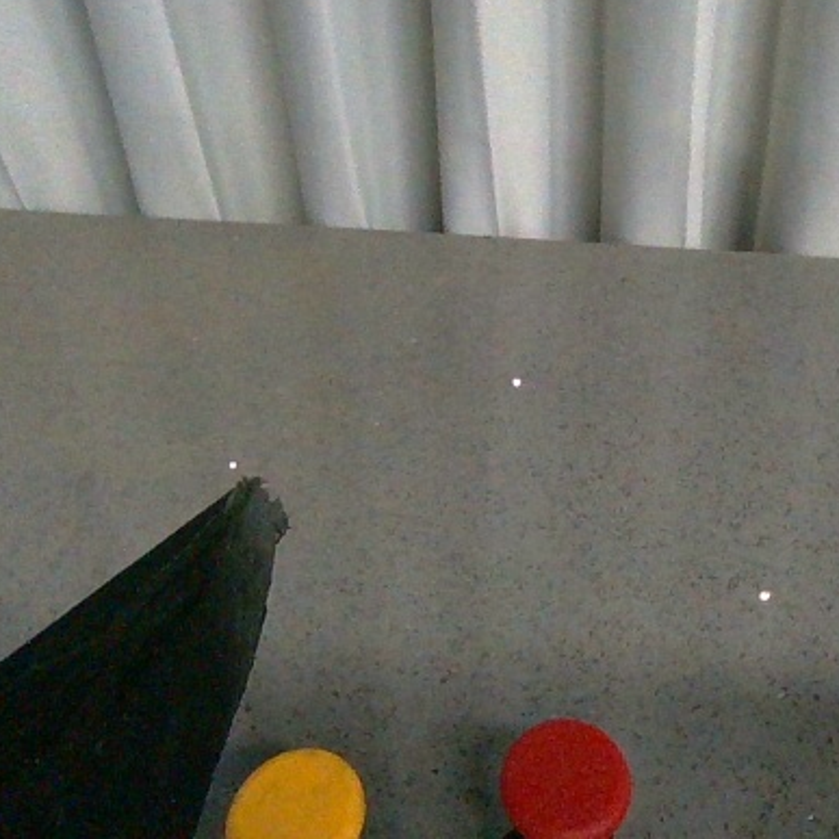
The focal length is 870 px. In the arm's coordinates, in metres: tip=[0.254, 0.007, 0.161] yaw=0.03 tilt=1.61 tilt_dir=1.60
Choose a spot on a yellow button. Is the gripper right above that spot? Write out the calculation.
Yellow button: pixel (295, 803)
Spot straight below the gripper: below the image
Error right in the image ~ -0.074 m
Error up in the image ~ 0.072 m
Image right, in the arm's axes = (cos(yaw), sin(yaw)) = (cos(0.03), sin(0.03)) = (1.000, 0.030)
Image up, in the arm's axes = (-sin(yaw), cos(yaw)) = (-0.030, 1.000)
Move = error right * image right + error up * image up = -0.074 * (1.000, 0.030) + 0.072 * (-0.030, 1.000) = (-0.076, 0.070) m
New position = tip + move = (0.254, 0.007) + (-0.076, 0.070) = (0.178, 0.077) m
Length of the move = sqrt((-0.076)**2 + 0.070**2) = 0.103 m
Lined up (within 0.02 m)? 0.103 >= 0.02, so no
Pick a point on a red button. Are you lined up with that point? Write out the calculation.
Red button: pixel (566, 781)
Spot straight below the gripper: below the image
Error right in the image ~ 0.002 m
Error up in the image ~ 0.077 m
Image right, in the arm's axes = (cos(yaw), sin(yaw)) = (cos(0.03), sin(0.03)) = (1.000, 0.030)
Image up, in the arm's axes = (-sin(yaw), cos(yaw)) = (-0.030, 1.000)
Move = error right * image right + error up * image up = 0.002 * (1.000, 0.030) + 0.077 * (-0.030, 1.000) = (0.000, 0.077) m
New position = tip + move = (0.254, 0.007) + (0.000, 0.077) = (0.254, 0.084) m
Length of the move = sqrt(0.000**2 + 0.077**2) = 0.077 m
Lined up (within 0.02 m)? 0.077 >= 0.02, so no
